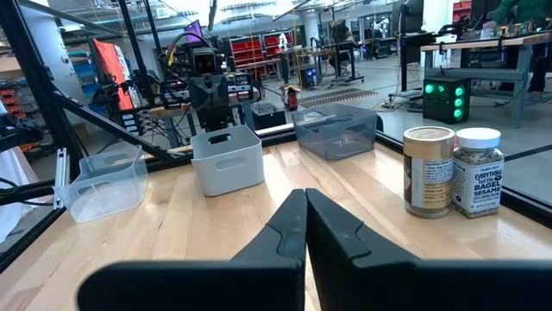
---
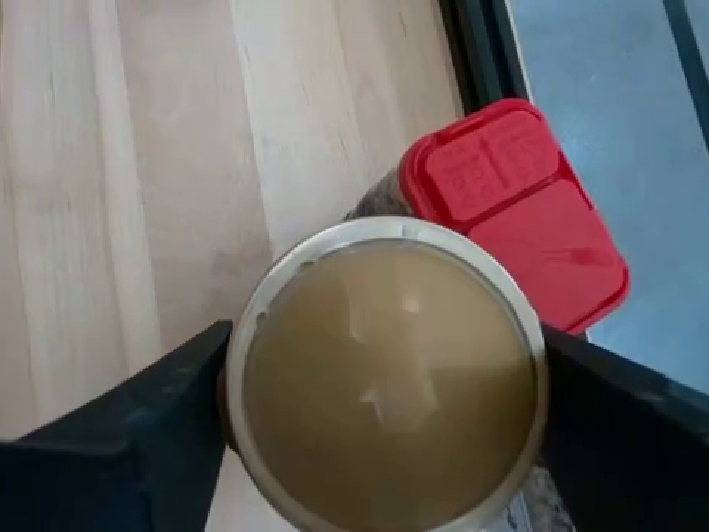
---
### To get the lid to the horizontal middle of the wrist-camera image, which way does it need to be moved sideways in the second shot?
Right

